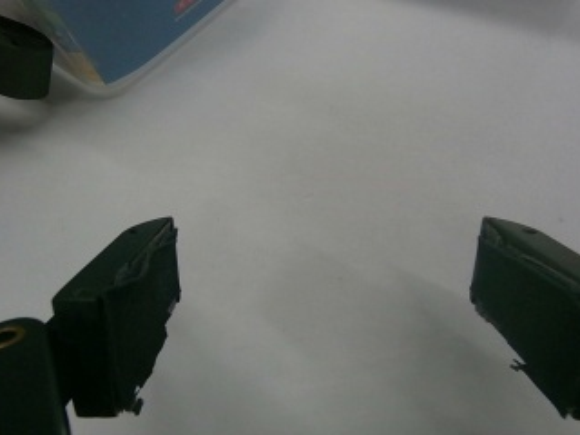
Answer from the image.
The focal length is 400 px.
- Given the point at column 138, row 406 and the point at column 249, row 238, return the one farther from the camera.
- The point at column 249, row 238
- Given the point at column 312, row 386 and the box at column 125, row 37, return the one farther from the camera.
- The box at column 125, row 37
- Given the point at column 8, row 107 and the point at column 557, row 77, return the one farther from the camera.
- The point at column 8, row 107
